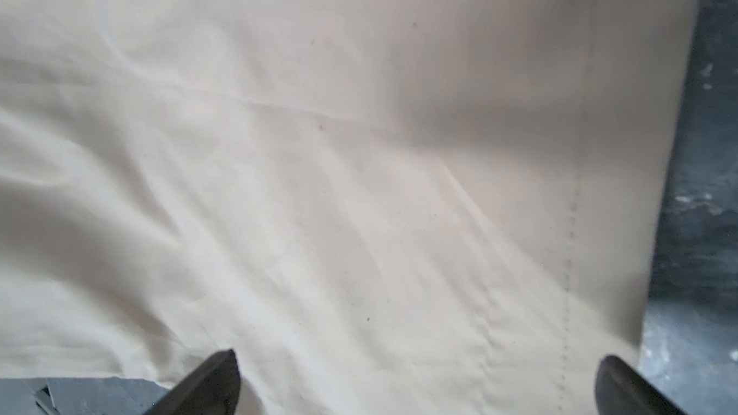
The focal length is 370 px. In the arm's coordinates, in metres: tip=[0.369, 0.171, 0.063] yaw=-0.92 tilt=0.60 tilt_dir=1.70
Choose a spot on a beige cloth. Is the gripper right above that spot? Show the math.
Beige cloth: pixel (299, 76)
Going straight down, the gripper lands at: (472, 298)
Offset right in the image: about -0.062 m
Offset up in the image: about 0.071 m
Image right, in the arm's axes = (cos(yaw), sin(yaw)) = (cos(-0.92), sin(-0.92)) = (0.606, -0.796)
Image up, in the arm's axes = (-sin(yaw), cos(yaw)) = (0.796, 0.606)
Move = offset right * image right + offset up * image up = -0.062 * (0.606, -0.796) + 0.071 * (0.796, 0.606) = (0.019, 0.092) m
Target = tip + move = (0.369, 0.171) + (0.019, 0.092) = (0.388, 0.263) m
Length of the move = sqrt(0.019^2 + 0.092^2) = 0.094 m
Lined up (within 0.02 m)? 0.094 >= 0.02, so no
